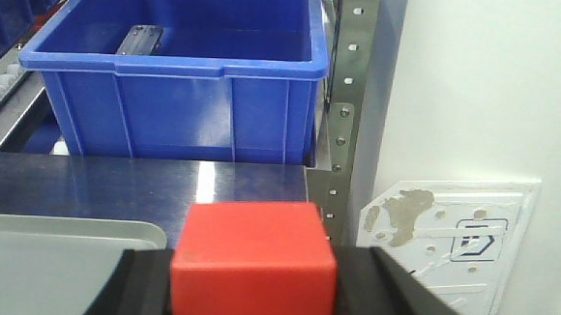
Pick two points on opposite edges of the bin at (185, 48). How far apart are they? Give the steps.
Real size: about 34.5 cm
Edge pixels: (28, 42), (326, 54)
Size in the image = sqrt((326 - 28)^2 + (54 - 42)^2) = 298 px
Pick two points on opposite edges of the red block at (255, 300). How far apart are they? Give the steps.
Real size: about 3.1 cm
Edge pixels: (172, 300), (333, 300)
Size in the image = 333 - 172 = 161 px
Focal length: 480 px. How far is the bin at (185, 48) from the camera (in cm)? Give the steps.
Distance from the camera = focal length * real size / size in the image = 480 * 34.5 / 298 = 55.6 cm
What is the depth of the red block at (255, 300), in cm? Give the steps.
Distance from the camera = focal length * real size / size in the image = 480 * 3.1 / 161 = 9.2 cm
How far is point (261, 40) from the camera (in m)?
0.927
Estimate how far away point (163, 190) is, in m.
0.552
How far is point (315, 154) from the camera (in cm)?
63.1
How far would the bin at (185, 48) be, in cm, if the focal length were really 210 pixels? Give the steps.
Distance from the camera = focal length * real size / size in the image = 210 * 34.5 / 298 = 24.3 cm
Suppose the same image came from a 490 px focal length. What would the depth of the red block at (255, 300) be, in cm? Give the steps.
Distance from the camera = focal length * real size / size in the image = 490 * 3.1 / 161 = 9.4 cm
